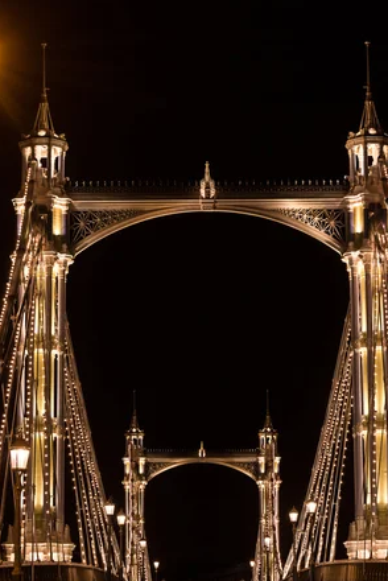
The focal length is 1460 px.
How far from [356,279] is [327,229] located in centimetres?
176

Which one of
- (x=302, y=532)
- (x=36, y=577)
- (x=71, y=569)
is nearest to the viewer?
(x=36, y=577)

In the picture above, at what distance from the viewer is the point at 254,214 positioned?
41091 millimetres

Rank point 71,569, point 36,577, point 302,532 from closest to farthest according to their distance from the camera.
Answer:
1. point 36,577
2. point 71,569
3. point 302,532

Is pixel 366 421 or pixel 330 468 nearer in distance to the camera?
pixel 366 421

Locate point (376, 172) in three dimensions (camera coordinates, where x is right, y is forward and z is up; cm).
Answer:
(490, 3900, 316)

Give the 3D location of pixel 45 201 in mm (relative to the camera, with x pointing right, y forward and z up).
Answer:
(-4022, 39524, 2413)

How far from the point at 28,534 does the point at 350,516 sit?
86.3ft

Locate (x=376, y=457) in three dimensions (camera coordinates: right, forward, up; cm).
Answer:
(479, 3809, -437)

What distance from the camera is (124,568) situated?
6778 cm

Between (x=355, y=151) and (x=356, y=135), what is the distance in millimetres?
441

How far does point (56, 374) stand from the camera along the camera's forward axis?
39465mm

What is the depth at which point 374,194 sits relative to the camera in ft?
128

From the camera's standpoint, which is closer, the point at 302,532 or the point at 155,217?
the point at 155,217

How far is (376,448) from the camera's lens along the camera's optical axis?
3793 centimetres

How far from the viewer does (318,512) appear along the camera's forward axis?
166 feet

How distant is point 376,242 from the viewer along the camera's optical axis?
127ft

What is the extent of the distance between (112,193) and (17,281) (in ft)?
21.0

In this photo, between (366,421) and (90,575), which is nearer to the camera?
(366,421)

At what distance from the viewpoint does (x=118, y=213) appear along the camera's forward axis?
134 feet

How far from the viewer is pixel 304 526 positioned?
58190mm

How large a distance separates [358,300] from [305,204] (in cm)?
325

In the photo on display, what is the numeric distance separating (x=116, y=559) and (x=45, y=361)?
21470 mm
